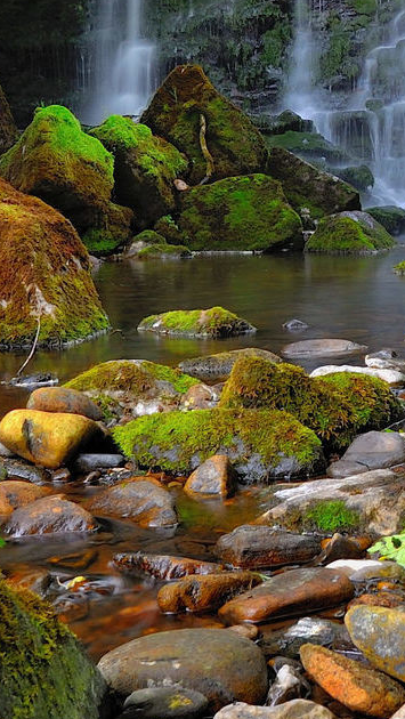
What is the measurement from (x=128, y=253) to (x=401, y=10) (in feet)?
41.0

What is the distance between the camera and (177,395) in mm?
5825

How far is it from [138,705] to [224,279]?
33.5 ft

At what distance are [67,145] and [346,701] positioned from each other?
12.8 metres

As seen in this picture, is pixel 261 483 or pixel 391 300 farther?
pixel 391 300

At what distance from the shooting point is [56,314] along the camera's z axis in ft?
27.1

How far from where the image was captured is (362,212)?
17137 mm

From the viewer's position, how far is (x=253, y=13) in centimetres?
2599

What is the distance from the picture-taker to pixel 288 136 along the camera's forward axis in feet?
67.7

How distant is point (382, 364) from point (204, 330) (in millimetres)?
2279

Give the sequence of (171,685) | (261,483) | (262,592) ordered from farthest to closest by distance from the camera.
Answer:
(261,483), (262,592), (171,685)

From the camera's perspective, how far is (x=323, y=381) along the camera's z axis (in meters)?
5.41

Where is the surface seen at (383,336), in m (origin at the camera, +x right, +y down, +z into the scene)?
(1.51, -0.21, 8.45)

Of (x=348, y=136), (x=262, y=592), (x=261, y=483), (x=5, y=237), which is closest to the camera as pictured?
(x=262, y=592)

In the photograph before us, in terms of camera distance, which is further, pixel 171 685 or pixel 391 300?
pixel 391 300

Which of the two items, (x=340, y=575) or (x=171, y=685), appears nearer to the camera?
(x=171, y=685)

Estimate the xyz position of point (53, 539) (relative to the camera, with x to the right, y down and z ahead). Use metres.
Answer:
(-0.59, 0.70, 4.11)

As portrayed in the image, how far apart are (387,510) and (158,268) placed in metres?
10.4

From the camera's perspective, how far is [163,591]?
3.45 meters

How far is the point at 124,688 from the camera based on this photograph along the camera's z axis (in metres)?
2.79

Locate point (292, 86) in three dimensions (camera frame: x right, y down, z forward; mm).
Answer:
(2326, -7054, 25348)

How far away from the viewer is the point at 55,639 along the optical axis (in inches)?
94.0

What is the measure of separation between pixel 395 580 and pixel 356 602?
0.22 m
